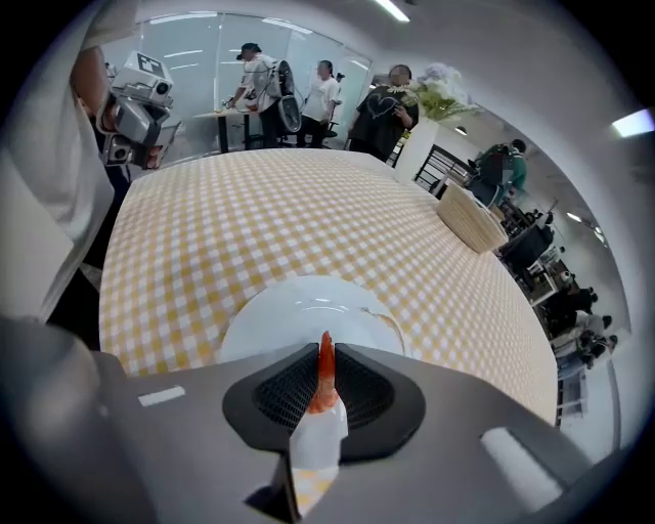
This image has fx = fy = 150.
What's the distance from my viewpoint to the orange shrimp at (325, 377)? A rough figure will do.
10 cm
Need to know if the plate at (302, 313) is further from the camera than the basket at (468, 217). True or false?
false
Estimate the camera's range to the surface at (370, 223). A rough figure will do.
24 cm
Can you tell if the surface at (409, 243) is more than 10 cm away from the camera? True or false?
true
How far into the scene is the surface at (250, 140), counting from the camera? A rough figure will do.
167 cm
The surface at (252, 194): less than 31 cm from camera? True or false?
true
